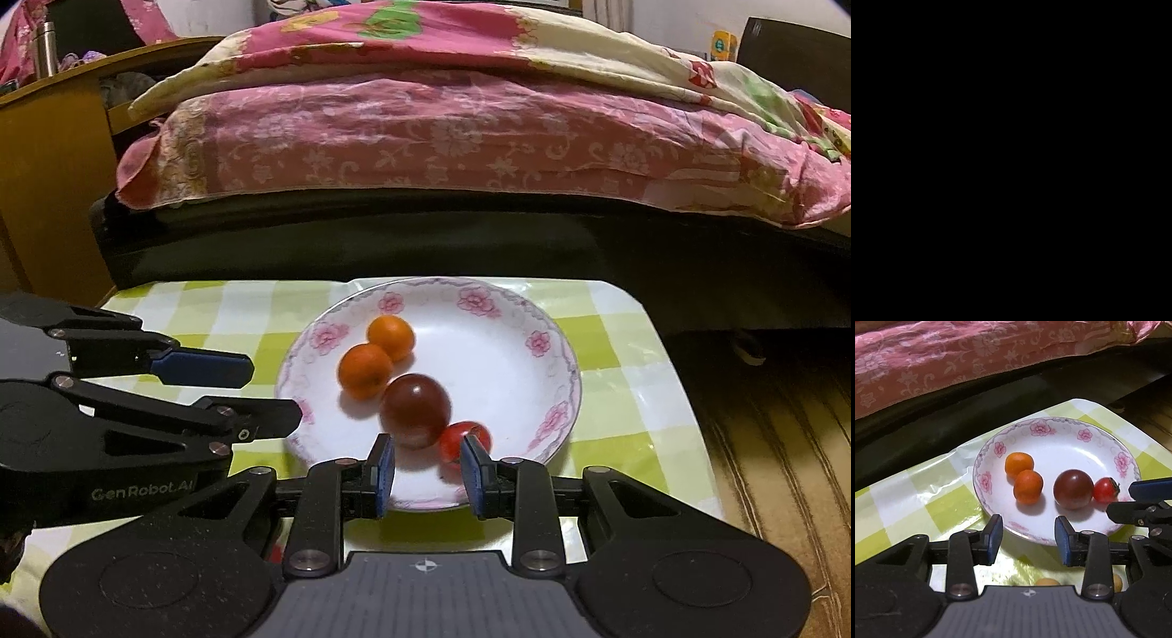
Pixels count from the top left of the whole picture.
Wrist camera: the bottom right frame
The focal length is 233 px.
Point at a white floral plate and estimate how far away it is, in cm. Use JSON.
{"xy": [1090, 449], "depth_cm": 29.0}
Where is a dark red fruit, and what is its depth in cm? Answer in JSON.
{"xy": [1072, 489], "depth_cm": 21.7}
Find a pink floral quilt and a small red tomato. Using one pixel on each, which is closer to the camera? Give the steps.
Pink floral quilt: pixel (964, 334), depth ≈ 26.7 cm
Small red tomato: pixel (1105, 489), depth ≈ 22.1 cm
Depths: 22.1 < 26.7
Closer to the camera: small red tomato
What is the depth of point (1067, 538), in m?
0.116
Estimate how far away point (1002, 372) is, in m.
0.333
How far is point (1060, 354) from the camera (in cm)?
37.4
